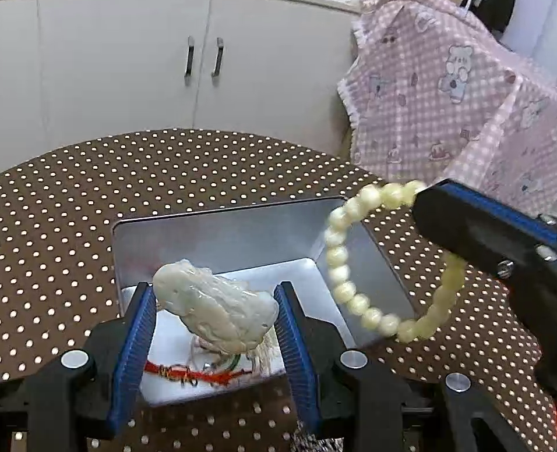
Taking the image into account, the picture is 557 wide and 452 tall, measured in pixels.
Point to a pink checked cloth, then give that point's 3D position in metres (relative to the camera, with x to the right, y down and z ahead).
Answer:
(446,98), at (0.386, -0.271, 0.711)

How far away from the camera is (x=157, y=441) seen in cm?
15.6

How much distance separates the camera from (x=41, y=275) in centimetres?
19.5

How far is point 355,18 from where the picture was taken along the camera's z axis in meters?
0.811

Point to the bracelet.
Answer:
(353, 273)

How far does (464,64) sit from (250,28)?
0.490m

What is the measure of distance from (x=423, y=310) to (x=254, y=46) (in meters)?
0.727

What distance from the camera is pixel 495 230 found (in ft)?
0.311

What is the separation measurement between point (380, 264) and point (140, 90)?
740 mm

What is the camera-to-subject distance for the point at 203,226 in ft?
0.617

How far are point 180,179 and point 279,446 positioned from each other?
215mm

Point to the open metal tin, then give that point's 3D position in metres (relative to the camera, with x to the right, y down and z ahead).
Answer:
(231, 238), at (-0.027, 0.007, 0.207)

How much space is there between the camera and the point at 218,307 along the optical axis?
0.113 metres

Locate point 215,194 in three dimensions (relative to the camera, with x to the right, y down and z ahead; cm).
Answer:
(-5.0, -2.5, 28.8)

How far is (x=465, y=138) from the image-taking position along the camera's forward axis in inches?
26.70

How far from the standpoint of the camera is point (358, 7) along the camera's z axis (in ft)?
2.607

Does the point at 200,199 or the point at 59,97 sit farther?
the point at 59,97

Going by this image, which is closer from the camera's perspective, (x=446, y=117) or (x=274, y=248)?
(x=274, y=248)

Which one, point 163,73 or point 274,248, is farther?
point 163,73

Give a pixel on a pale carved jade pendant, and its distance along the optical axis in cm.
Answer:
[216,309], 11.3 cm

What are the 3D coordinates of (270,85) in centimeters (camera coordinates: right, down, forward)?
(-1.4, -35.7, 87.9)
